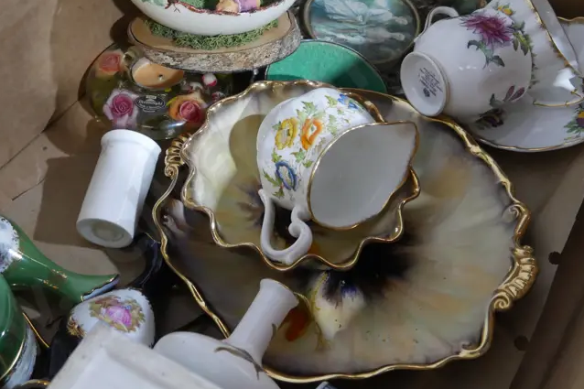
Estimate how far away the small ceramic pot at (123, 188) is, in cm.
50.8
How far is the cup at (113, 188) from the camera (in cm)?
50.8
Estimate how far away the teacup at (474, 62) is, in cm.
54.2
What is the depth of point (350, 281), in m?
0.491
